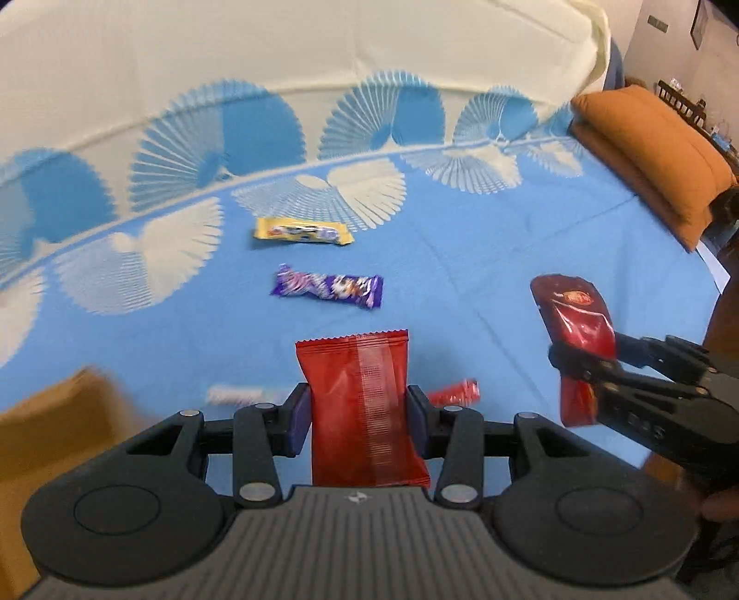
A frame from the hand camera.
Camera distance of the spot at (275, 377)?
around 33.2 centimeters
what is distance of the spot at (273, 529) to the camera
around 4.9 centimeters
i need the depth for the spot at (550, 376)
around 36.4 centimeters
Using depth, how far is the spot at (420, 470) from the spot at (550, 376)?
around 30.3 centimeters
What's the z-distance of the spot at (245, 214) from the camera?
around 45.0 centimeters
